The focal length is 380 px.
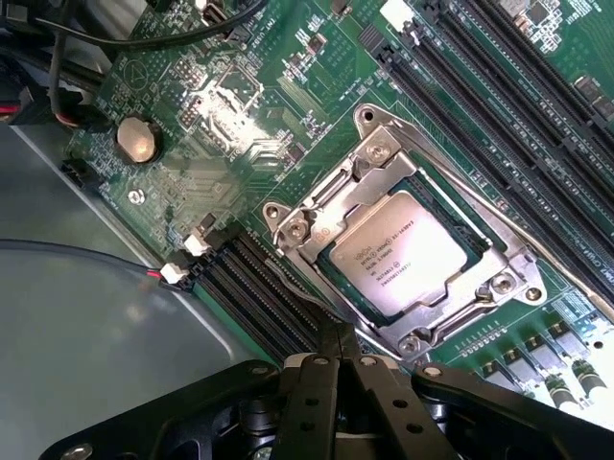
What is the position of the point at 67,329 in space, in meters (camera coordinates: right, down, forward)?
(-0.089, 0.035, 0.139)

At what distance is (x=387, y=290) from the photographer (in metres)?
0.156

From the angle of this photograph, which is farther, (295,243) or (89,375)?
(295,243)

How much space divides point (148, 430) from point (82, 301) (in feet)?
0.308

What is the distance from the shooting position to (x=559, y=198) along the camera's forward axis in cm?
13.3

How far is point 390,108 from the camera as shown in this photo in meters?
0.143

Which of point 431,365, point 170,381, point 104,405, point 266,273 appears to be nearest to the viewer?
point 431,365

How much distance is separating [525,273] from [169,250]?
0.527 ft

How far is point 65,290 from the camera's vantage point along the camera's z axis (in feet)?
0.487

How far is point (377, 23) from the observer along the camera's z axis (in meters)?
0.120

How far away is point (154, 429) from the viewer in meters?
0.078

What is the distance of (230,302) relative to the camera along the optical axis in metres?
0.183

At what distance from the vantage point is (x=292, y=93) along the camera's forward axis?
0.151 m

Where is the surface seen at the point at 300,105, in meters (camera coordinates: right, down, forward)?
(-0.002, -0.052, 0.152)

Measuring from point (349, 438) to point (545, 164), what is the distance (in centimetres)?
11.3

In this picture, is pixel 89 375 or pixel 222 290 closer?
pixel 89 375

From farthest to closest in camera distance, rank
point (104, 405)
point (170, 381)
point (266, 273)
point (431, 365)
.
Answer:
point (266, 273) → point (170, 381) → point (104, 405) → point (431, 365)

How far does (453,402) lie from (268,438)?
50 mm

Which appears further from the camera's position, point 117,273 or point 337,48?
point 117,273

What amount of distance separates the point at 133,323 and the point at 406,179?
0.128 m

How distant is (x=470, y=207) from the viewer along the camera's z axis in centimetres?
14.3

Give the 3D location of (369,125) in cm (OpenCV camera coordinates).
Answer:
(2.4, -4.2, 14.5)

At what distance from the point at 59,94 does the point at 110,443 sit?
0.448 ft
